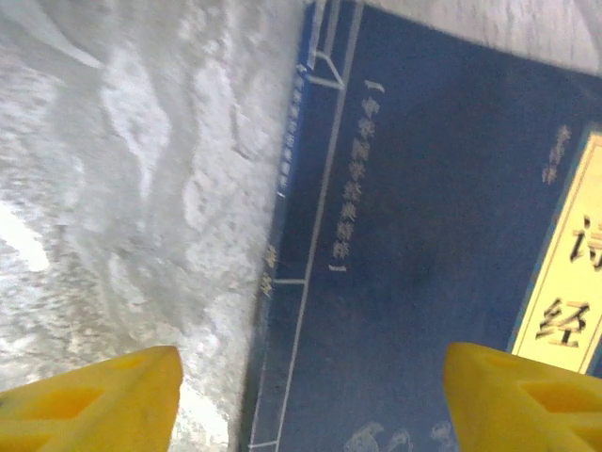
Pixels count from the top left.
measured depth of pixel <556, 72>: 4.3 inches.
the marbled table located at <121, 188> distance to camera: 3.4 inches.
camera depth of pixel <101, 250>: 3.4 inches.
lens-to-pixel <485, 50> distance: 4.0 inches.
